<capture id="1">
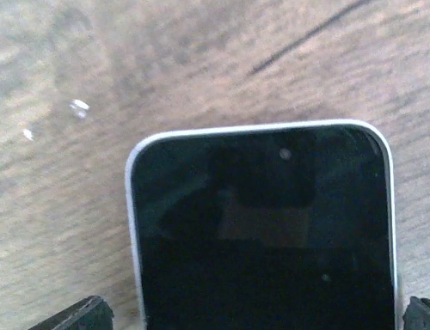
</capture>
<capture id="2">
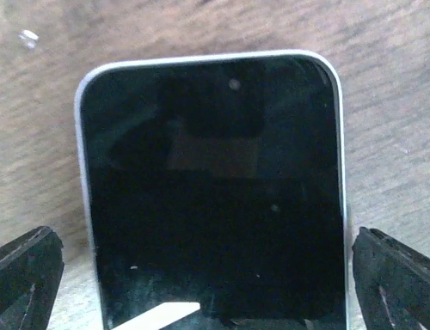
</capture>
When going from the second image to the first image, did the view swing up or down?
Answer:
up
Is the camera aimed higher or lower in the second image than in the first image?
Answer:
lower
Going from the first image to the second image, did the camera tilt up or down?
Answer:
down
